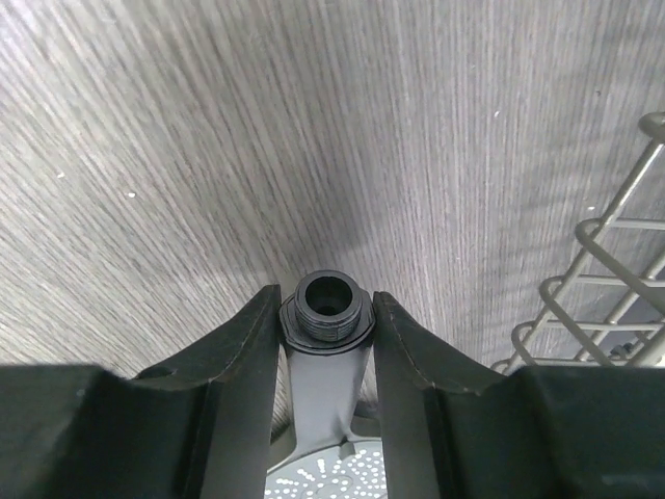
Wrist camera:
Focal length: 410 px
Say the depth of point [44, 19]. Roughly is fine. 4in
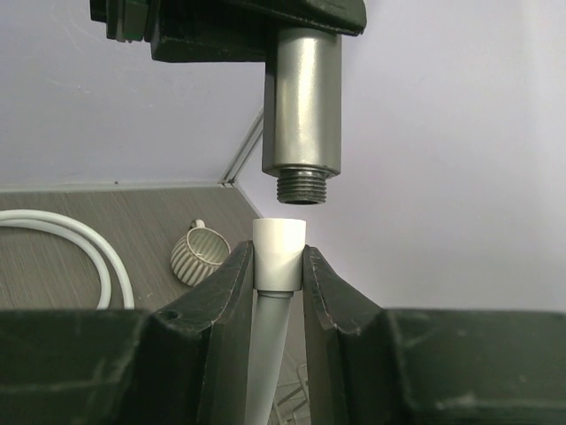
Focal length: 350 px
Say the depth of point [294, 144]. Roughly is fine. 5in
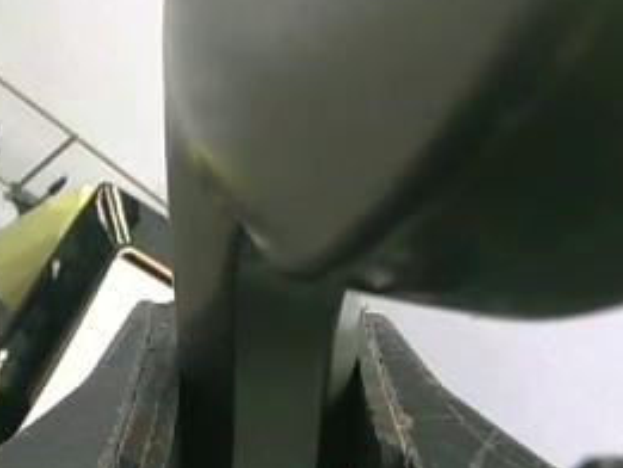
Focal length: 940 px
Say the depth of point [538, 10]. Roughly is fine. 2in
